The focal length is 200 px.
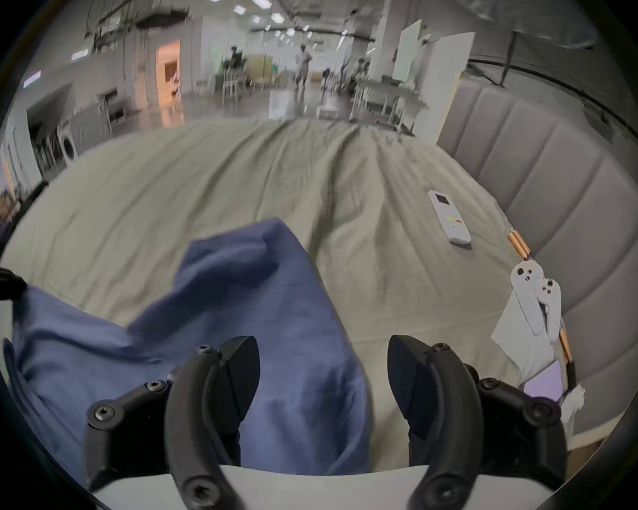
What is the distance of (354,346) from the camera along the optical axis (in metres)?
0.165

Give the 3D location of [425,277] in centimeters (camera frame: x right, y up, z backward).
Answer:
(12.8, -2.8, -21.9)

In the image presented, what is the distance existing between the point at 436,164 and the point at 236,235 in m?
0.536

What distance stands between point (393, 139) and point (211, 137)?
1.791 feet

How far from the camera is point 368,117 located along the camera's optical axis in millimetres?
2696

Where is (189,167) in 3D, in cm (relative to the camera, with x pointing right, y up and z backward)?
(-26.6, 17.8, -33.0)

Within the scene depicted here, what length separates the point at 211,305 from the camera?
0.545ft

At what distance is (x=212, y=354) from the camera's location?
71 millimetres

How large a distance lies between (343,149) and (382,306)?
0.378 m

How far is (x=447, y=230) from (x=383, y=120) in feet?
11.188

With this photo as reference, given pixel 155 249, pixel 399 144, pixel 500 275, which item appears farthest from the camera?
pixel 399 144

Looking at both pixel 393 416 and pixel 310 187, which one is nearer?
pixel 393 416

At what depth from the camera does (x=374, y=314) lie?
186 millimetres

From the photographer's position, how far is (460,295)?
20.6 cm

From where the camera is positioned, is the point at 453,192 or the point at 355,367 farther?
the point at 453,192

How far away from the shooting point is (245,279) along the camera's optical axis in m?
0.185

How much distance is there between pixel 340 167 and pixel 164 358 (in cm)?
39.8

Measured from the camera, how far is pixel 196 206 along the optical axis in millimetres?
256

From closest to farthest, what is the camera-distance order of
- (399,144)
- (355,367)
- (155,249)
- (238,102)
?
1. (355,367)
2. (155,249)
3. (399,144)
4. (238,102)

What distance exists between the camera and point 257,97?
333.9cm

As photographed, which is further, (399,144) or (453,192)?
(399,144)

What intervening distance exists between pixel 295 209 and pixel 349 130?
432 millimetres

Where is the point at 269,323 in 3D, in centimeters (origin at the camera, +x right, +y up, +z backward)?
(-4.3, -5.9, -16.4)
